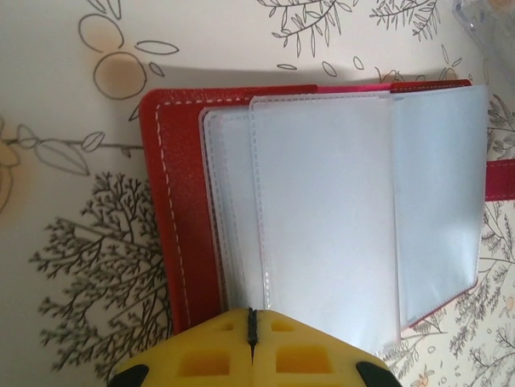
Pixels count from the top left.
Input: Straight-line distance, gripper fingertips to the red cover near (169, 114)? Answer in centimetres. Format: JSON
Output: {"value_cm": 6.1}
